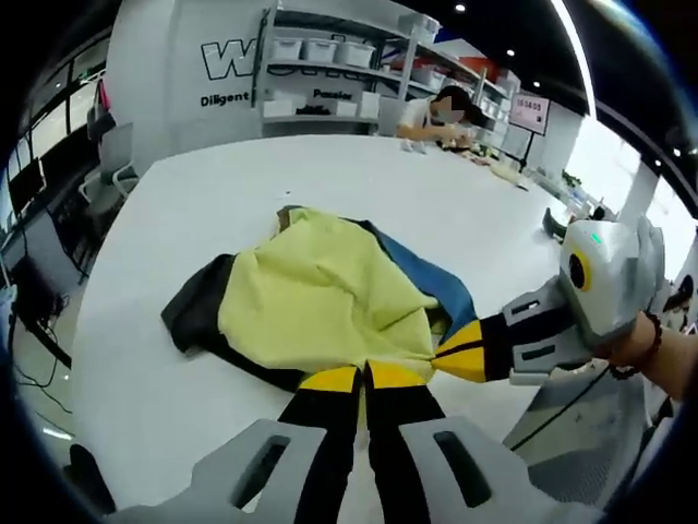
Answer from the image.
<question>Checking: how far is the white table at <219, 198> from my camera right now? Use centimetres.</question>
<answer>Roughly 45.1 cm</answer>
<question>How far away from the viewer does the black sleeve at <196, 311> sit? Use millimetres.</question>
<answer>Roughly 222 mm</answer>
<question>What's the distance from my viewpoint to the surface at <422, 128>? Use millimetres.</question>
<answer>Roughly 1289 mm</answer>
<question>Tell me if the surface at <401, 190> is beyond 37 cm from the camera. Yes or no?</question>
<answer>Yes</answer>
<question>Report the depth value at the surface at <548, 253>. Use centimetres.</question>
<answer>Roughly 51.0 cm</answer>
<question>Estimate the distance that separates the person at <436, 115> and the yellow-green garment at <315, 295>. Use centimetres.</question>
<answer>Roughly 156.7 cm</answer>
